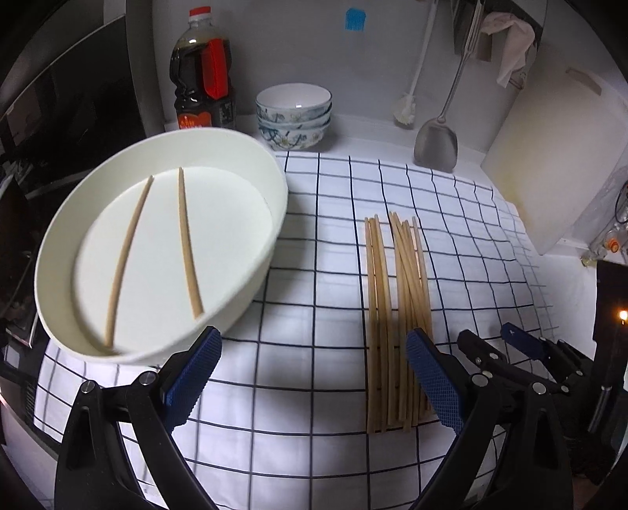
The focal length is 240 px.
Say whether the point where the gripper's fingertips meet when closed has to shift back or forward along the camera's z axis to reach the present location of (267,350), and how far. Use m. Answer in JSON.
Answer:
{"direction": "forward", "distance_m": 0.063}

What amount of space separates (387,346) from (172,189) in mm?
307

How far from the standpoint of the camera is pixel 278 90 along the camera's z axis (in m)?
0.32

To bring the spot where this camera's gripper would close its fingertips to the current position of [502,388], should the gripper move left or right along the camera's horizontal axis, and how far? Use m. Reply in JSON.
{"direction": "right", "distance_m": 0.066}

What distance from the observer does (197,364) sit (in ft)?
0.27

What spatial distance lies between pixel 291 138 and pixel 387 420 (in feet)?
1.19

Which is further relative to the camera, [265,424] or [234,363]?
[234,363]

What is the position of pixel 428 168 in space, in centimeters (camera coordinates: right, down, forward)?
(20.4, -16.9, 37.6)

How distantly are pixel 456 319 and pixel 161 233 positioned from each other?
0.34 metres

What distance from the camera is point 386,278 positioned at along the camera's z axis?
0.800 ft

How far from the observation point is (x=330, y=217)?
0.949 feet

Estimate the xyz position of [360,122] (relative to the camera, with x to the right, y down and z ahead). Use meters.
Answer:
(0.089, -0.271, 0.404)

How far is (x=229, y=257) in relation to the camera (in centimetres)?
21.6

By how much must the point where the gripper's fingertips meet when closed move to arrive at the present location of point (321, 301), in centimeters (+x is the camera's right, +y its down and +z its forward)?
(0.7, 0.3, 9.7)

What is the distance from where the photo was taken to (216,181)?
0.27 metres

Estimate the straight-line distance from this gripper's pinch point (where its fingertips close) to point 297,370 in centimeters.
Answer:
8.1

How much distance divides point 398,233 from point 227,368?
24.1cm

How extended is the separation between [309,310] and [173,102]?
457 millimetres

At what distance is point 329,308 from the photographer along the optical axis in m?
0.22

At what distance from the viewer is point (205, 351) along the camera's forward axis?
0.297 feet

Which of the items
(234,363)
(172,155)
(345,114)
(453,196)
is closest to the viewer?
(234,363)

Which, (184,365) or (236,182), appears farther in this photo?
(236,182)

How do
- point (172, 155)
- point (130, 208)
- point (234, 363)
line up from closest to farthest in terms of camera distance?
point (234, 363) → point (130, 208) → point (172, 155)

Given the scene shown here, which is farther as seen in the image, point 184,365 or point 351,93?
point 351,93

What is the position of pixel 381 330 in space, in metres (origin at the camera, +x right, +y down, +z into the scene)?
(0.063, 0.064, 0.214)

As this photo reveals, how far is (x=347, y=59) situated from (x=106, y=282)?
0.47m

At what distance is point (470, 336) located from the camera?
0.15m
